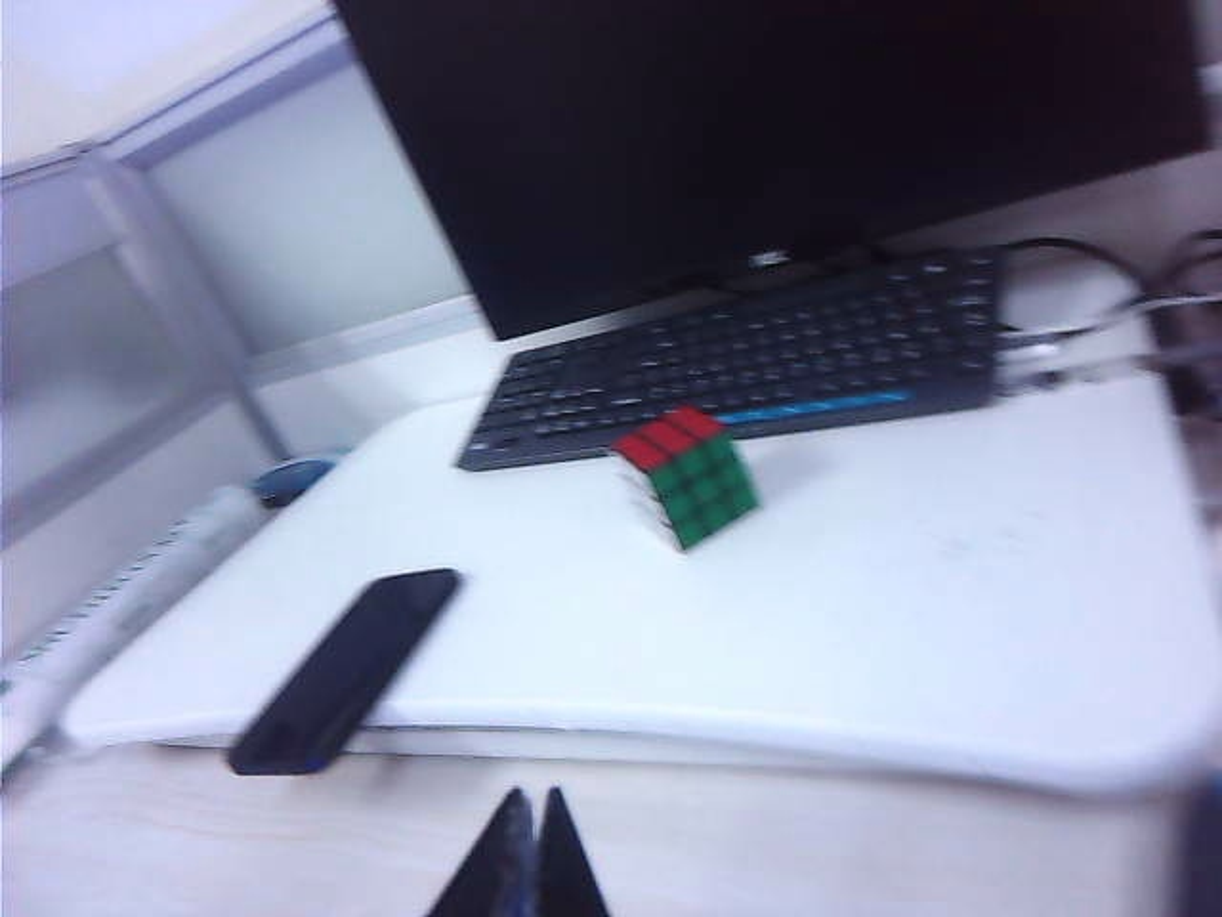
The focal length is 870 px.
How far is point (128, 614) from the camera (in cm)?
79.1
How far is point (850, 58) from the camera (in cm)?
54.6
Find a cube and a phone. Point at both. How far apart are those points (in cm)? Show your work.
Cube: at (686, 476), depth ≈ 49.1 cm
Phone: at (348, 665), depth ≈ 52.2 cm
Gap in the image plane ≈ 23.1 cm
Depth gap = 52.2 - 49.1 = 3.1 cm
Straight-line distance = sqrt(gap in the image plane^2 + depth gap^2) = sqrt(23.1^2 + 3.1^2) = 23.3 cm
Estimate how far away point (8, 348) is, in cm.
84.7
